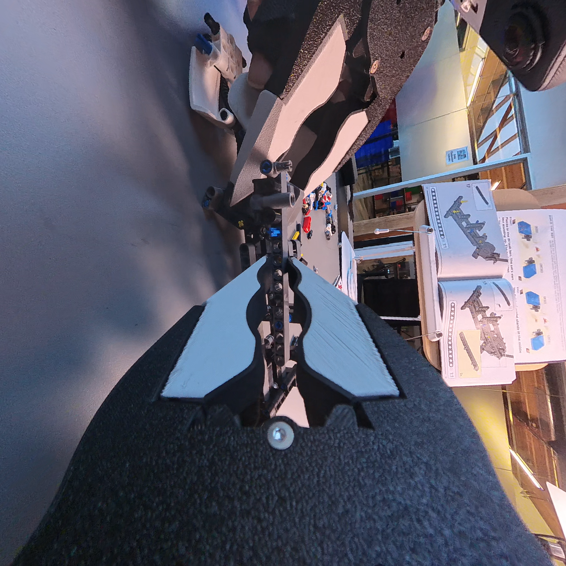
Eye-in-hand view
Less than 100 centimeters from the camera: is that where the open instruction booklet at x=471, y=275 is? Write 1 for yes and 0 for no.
1
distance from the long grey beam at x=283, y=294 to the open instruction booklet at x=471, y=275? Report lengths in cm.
Estimated: 45.4 centimeters.
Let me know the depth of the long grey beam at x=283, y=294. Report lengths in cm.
14.3 centimeters from the camera.
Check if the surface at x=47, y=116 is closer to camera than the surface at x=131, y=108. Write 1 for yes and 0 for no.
1
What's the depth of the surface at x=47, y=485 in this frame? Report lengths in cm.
Roughly 8.0 centimeters from the viewpoint.
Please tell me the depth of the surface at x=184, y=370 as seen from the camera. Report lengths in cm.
7.0 centimeters from the camera.
